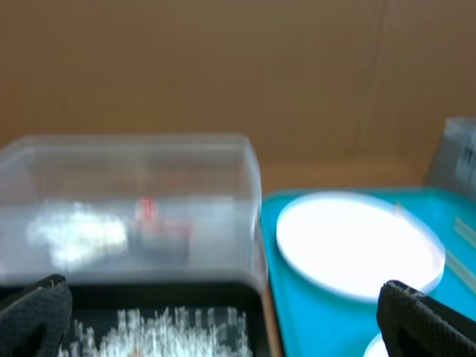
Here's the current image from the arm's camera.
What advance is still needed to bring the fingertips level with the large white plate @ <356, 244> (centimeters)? 24.6 cm
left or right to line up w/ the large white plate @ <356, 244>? right
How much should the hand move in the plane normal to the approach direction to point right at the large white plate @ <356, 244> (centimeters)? 15.9 cm right, 17.2 cm down
